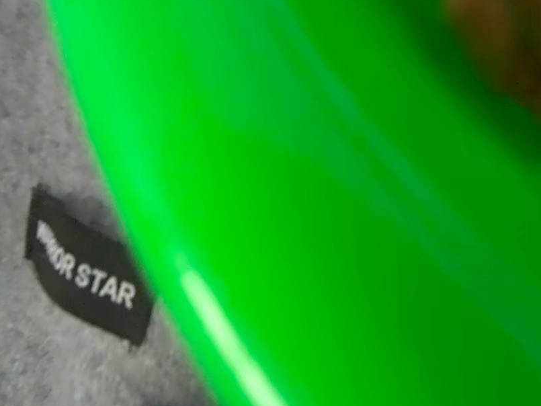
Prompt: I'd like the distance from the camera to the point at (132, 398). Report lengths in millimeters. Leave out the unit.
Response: 108

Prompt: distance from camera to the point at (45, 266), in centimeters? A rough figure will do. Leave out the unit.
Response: 11

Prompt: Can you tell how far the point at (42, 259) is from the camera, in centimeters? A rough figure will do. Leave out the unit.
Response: 11

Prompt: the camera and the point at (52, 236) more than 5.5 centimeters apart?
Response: yes

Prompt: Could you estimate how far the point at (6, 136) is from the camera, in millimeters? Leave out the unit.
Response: 112

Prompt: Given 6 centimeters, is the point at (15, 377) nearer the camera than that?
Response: no

